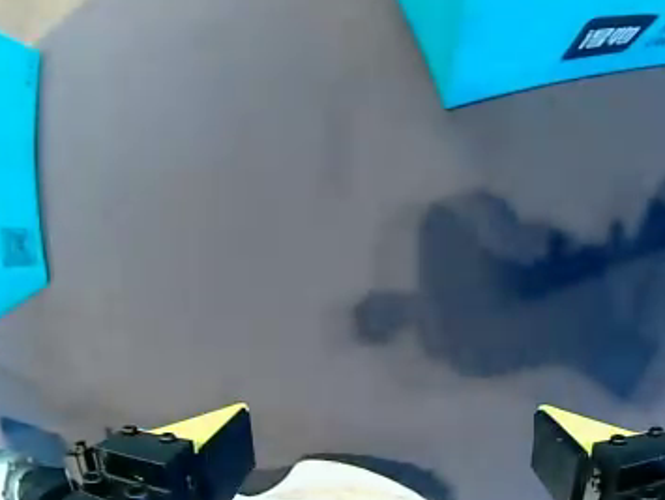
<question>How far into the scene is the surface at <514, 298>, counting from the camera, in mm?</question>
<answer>245</answer>
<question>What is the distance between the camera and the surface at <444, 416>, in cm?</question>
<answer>25.3</answer>
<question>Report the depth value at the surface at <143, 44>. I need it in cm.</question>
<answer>31.8</answer>
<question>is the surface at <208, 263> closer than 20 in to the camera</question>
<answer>yes</answer>
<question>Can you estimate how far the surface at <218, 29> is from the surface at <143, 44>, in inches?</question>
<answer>3.5</answer>
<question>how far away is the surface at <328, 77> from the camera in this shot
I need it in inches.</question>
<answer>10.8</answer>
